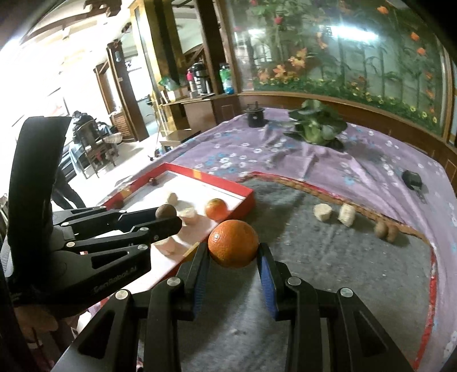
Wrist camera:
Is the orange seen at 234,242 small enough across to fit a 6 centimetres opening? Yes
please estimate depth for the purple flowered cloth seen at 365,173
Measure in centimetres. ~28.2 centimetres
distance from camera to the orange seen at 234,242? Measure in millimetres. ~106 millimetres
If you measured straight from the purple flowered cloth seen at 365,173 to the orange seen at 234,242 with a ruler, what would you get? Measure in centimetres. ~34.0 centimetres
